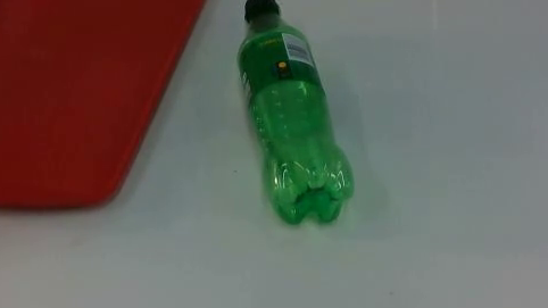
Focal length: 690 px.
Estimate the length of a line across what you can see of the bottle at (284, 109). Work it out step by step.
Real span ≈ 5.7 cm
Edges: (253, 120), (325, 96)
Span in the image = √((325 − 253)² + (120 − 96)²) = 76 px
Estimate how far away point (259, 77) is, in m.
0.52
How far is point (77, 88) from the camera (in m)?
0.59
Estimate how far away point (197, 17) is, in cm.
65.3
